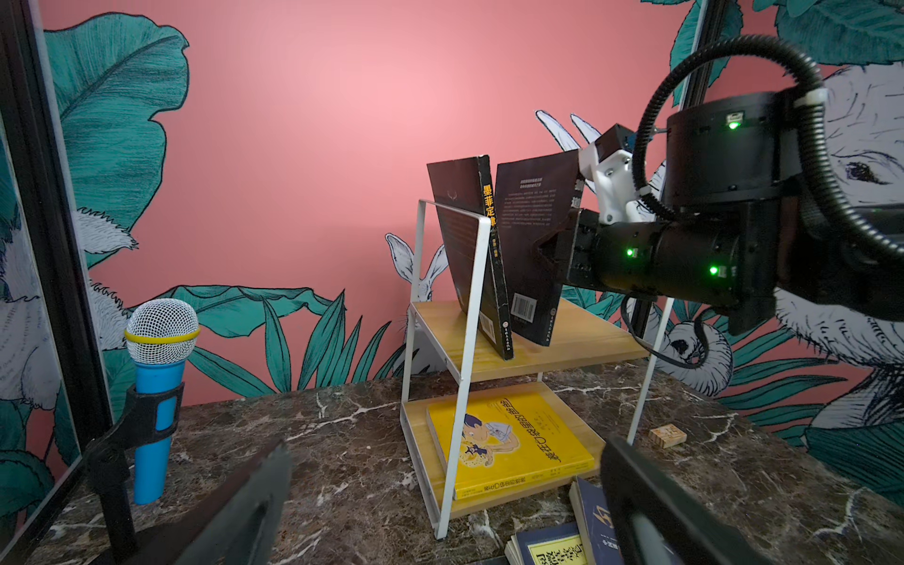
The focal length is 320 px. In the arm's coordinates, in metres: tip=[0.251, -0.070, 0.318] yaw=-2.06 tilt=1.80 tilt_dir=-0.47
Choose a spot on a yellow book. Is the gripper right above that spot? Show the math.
Yellow book: at (522, 448)
Spot straight below the gripper: below the picture
Error right in the picture ≈ 0.142 m
Error up in the picture ≈ 0.304 m
Picture right, in the arm's axes = (cos(yaw), sin(yaw)) = (cos(-2.06), sin(-2.06)) = (-0.470, -0.883)
Picture up, in the arm's axes = (-sin(yaw), cos(yaw)) = (0.883, -0.470)
Move = error right × picture right + error up × picture up = 0.142 × (-0.470, -0.883) + 0.304 × (0.883, -0.470) = (0.202, -0.268) m
Goal = tip + move = (0.251, -0.070) + (0.202, -0.268) = (0.453, -0.338) m
Length of the move = √(0.202² + (-0.268)²) = 0.336 m
Lined up (within 0.02 m)? 0.336 ≥ 0.02, so no
